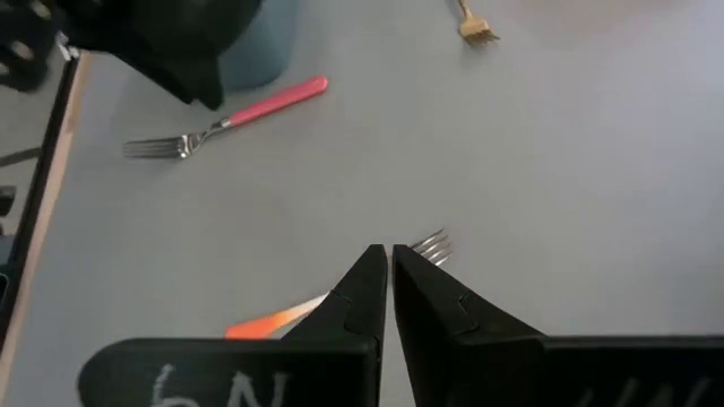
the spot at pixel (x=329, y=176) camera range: 11.7 in.
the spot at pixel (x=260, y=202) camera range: 11.8 in.
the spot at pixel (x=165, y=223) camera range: 12.3 in.
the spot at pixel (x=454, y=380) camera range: 2.4 in.
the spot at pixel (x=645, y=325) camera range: 8.2 in.
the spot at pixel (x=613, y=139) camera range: 10.2 in.
